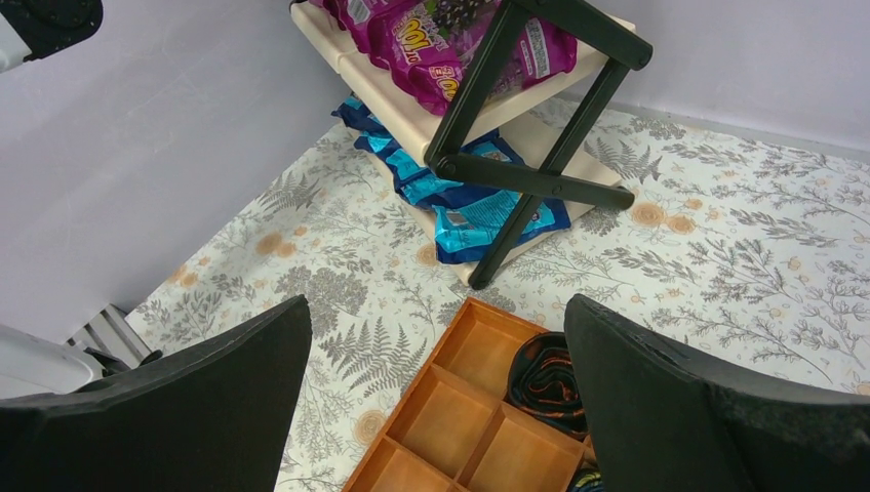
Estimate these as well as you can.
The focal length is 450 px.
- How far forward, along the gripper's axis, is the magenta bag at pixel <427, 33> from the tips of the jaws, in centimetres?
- 32.6cm
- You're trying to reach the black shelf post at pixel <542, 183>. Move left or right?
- Right
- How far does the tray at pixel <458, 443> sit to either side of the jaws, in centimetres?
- Right 2.0cm
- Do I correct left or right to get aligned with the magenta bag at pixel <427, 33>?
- Left
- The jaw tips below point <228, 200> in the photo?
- Yes
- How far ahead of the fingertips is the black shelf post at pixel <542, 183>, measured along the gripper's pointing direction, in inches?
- 10.6in
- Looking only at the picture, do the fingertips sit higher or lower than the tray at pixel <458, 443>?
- Higher
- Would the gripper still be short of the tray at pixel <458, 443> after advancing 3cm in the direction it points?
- Yes
